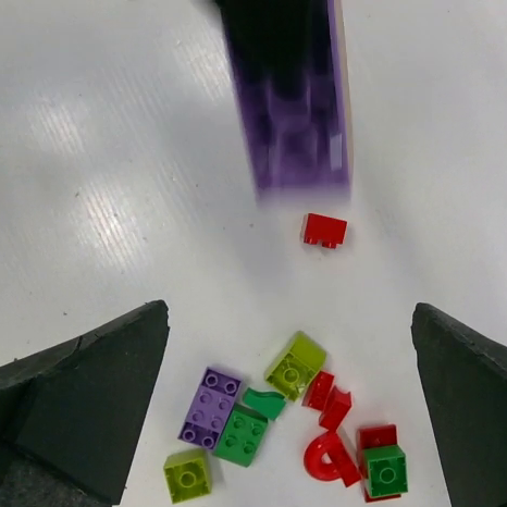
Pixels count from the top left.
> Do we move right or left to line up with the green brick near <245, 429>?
left
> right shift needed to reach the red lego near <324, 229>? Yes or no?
yes
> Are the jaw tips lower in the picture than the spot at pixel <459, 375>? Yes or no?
no
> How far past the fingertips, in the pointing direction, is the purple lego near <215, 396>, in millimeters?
53 millimeters
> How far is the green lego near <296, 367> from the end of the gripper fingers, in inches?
8.4 inches
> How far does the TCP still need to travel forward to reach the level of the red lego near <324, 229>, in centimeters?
15.2 centimeters
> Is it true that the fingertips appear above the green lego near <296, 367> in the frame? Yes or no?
yes
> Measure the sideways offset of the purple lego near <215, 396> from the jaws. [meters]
left 0.066 meters
